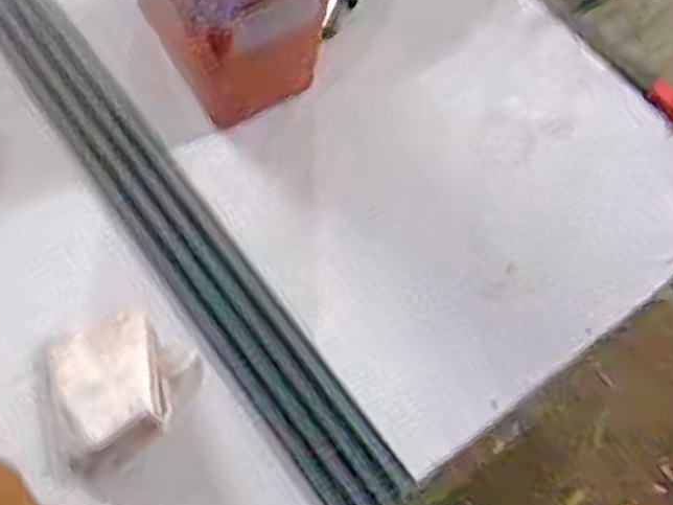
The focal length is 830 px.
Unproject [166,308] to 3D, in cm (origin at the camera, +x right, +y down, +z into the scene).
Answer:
(-13.4, 4.4, 64.1)

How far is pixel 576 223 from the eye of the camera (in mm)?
725

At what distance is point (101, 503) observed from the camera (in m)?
0.579

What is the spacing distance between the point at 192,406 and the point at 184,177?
0.620 ft

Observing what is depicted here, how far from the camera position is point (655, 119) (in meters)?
0.761

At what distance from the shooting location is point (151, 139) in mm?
687

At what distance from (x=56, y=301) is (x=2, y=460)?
12.7cm

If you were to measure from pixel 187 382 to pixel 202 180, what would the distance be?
0.169 m

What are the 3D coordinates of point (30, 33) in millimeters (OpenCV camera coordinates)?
(-276, -197, 711)

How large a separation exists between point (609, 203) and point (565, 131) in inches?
2.86

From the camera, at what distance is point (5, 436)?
579mm

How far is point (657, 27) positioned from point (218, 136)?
447 mm

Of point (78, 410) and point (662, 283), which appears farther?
point (662, 283)

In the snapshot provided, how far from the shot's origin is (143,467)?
23.60 inches

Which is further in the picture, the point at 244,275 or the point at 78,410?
the point at 244,275

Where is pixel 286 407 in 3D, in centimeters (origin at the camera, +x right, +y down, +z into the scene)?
(-3.9, 11.6, 62.8)

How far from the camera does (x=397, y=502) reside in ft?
2.017

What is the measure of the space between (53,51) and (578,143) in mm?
466

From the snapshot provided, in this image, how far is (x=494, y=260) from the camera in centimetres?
72.2

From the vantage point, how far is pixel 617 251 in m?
0.718
